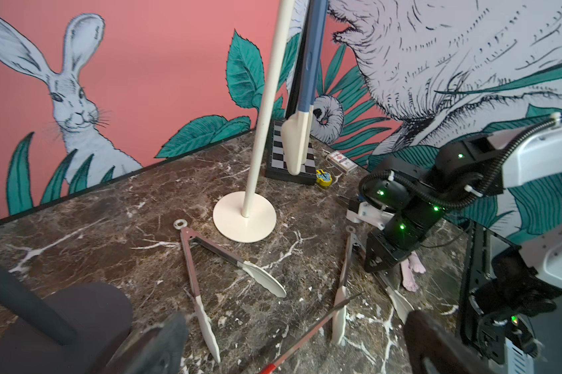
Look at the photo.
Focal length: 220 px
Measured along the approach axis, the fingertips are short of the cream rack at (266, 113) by 304 mm.
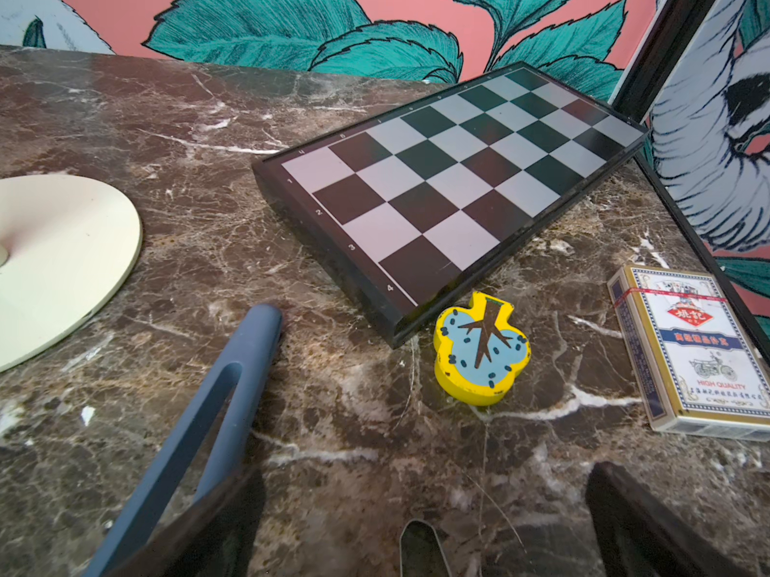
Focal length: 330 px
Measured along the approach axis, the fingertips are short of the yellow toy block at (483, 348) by 74 mm.
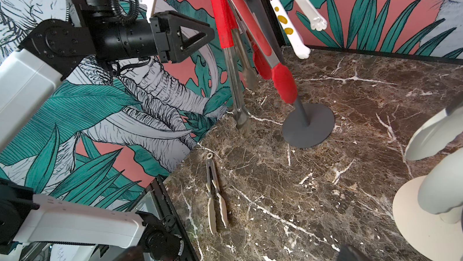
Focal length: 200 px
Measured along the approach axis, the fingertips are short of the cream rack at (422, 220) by 177 mm.
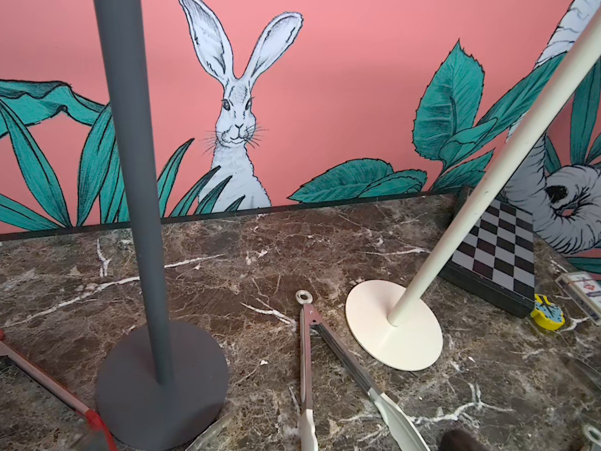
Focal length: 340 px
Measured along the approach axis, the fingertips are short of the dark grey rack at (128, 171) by 123 mm.
